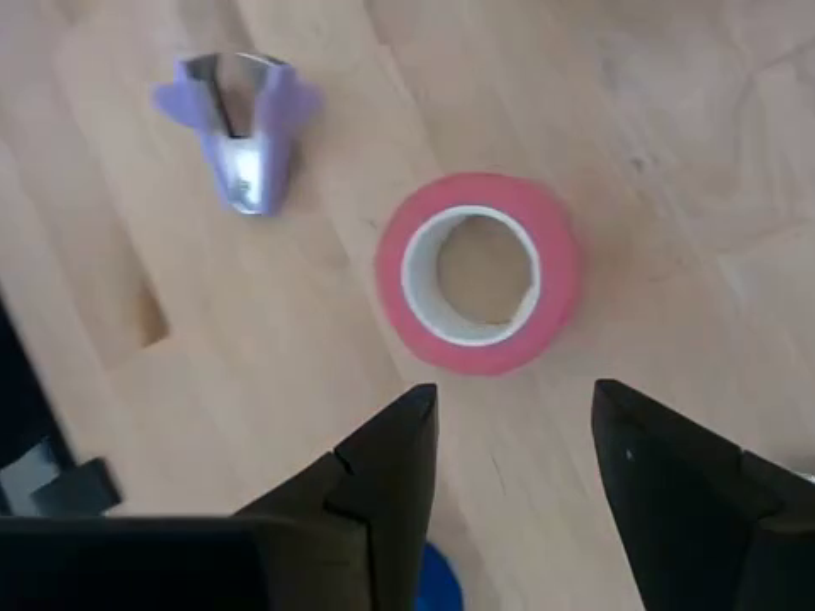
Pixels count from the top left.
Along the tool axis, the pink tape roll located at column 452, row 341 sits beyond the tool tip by 6.0 cm.
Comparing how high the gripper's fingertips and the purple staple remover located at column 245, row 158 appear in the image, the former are lower.
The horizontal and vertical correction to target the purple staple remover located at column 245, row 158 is 8.7 cm left and 3.8 cm up.
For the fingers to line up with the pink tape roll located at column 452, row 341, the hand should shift 1.3 cm left.
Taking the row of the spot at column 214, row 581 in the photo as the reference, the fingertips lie above it.
